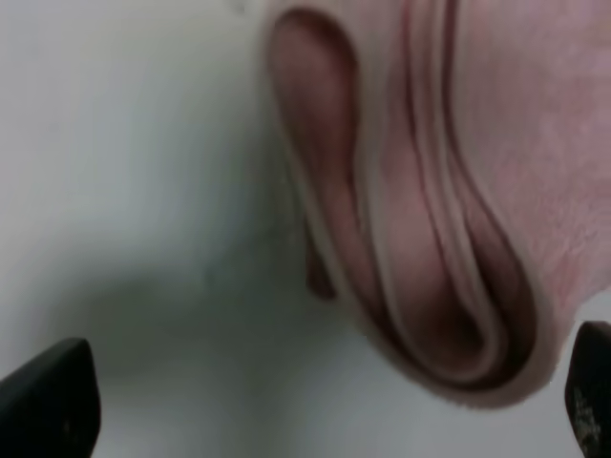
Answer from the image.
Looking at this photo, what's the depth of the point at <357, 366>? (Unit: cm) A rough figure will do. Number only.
24
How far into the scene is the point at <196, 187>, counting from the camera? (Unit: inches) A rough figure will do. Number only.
7
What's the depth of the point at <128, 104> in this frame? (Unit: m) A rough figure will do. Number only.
0.17
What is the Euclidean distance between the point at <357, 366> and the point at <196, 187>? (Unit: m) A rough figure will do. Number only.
0.10
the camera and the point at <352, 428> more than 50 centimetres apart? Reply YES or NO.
NO
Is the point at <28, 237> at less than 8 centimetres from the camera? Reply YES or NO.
NO
